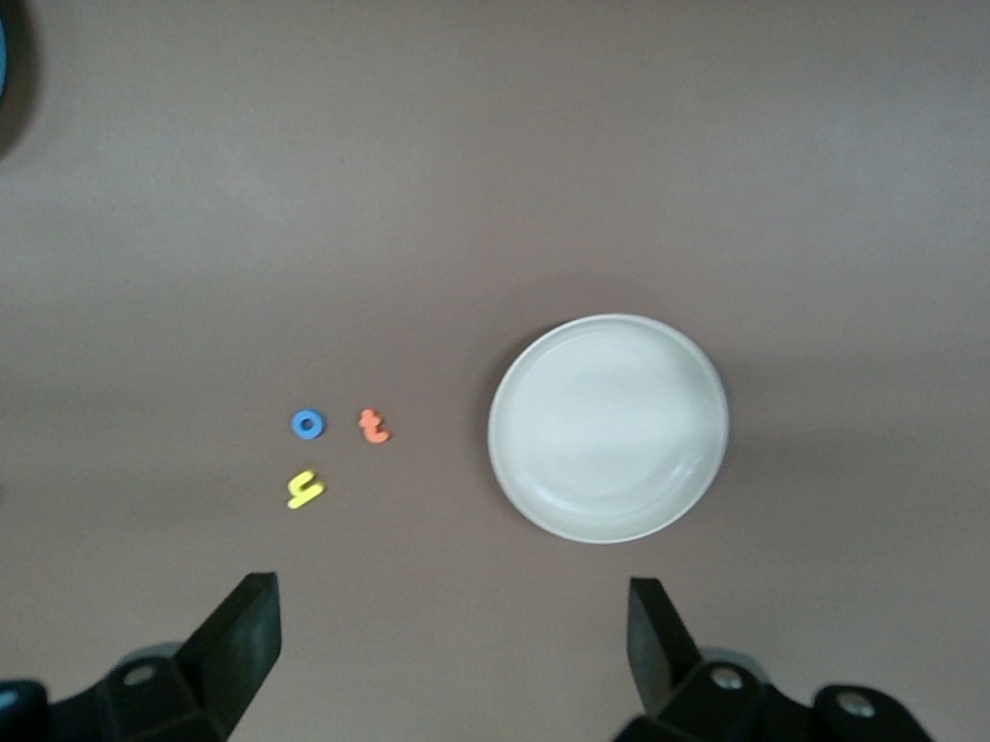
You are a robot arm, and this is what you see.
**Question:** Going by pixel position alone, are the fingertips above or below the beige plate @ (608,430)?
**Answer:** below

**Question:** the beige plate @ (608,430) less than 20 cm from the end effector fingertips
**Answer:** no

